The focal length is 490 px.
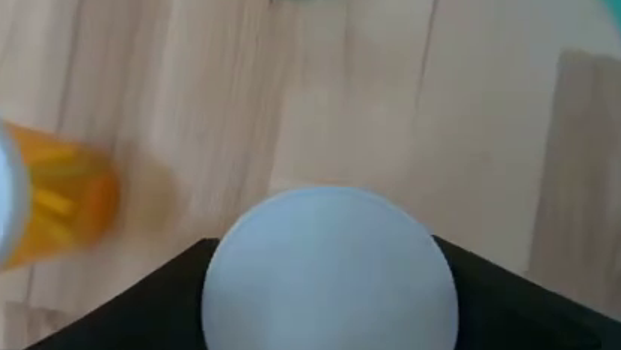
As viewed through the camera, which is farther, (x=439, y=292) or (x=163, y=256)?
(x=163, y=256)

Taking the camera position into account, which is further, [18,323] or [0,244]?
[18,323]

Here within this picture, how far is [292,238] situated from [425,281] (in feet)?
0.080

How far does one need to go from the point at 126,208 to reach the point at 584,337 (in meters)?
0.142

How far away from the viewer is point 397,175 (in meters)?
0.167

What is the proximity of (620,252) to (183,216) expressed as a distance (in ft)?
0.479

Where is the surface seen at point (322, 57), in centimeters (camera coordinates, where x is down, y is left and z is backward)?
(-4.0, -0.4, -16.7)

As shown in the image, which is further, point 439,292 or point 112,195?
point 112,195

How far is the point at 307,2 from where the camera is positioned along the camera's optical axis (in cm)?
16.8

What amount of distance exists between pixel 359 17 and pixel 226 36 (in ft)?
0.152

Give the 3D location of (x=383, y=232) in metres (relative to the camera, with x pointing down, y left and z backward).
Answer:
(0.010, -0.013, -0.087)

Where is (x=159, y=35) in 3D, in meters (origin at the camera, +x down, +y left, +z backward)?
(-0.049, 0.054, -0.167)

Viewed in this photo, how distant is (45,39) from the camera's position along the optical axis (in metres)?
0.166

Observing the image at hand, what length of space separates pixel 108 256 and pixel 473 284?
128 millimetres

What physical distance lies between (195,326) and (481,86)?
0.128m

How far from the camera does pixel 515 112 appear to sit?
6.60 inches

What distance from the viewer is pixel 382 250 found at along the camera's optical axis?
3.40 inches

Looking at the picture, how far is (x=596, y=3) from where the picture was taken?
6.65 inches

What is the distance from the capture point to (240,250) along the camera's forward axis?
3.37 inches

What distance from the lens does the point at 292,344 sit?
0.085 meters

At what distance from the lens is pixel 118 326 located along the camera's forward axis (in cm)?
6.4
